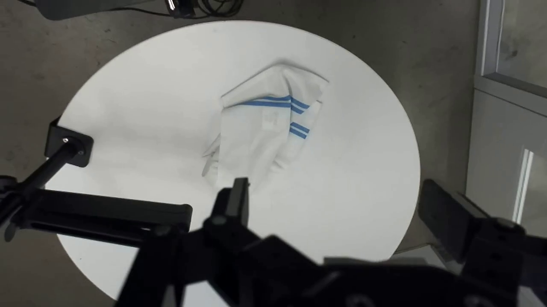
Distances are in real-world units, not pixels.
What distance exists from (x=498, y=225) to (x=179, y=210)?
0.499 meters

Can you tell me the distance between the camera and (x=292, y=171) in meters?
0.739

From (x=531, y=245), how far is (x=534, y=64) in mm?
1569

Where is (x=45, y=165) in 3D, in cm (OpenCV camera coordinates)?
(-43.1, 2.0, 59.3)

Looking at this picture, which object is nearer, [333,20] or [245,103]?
[245,103]

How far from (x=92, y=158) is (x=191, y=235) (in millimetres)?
688

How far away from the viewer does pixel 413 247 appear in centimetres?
179.8

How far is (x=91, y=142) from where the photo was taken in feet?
2.222

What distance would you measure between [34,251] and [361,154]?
6.003ft

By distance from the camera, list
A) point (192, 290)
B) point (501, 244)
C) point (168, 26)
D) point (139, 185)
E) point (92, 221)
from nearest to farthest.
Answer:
point (501, 244)
point (92, 221)
point (139, 185)
point (192, 290)
point (168, 26)

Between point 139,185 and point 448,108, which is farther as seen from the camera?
point 448,108

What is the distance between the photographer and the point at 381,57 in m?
1.323

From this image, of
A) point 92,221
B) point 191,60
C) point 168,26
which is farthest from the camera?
point 168,26

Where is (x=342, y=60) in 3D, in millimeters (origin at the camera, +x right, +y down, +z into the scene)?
(141, -191, 634)

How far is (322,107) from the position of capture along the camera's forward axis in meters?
0.675

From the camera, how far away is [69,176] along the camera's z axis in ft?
2.334

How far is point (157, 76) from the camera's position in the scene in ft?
2.060

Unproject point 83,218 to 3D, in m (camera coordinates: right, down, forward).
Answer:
(-0.303, 0.102, 0.501)

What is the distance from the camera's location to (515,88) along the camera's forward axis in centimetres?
120.1

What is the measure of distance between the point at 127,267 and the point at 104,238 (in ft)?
1.323

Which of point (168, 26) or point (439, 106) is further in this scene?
point (439, 106)

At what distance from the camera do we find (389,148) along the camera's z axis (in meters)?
0.724

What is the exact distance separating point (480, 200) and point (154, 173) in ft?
5.047
